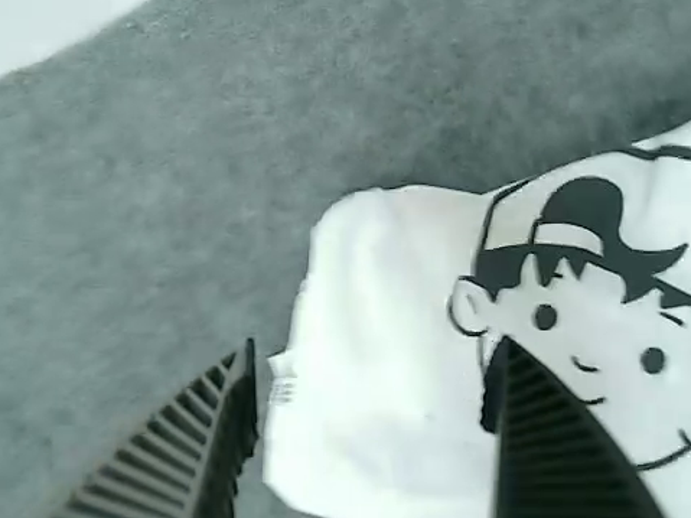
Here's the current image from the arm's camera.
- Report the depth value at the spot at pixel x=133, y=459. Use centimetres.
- 9.4 centimetres
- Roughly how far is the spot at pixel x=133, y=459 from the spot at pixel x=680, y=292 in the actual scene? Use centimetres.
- 19.8 centimetres
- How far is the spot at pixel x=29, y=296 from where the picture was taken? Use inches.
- 14.1 inches
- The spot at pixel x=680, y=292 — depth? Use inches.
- 9.0 inches
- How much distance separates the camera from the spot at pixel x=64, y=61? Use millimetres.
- 390 millimetres
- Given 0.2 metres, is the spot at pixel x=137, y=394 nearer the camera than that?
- no
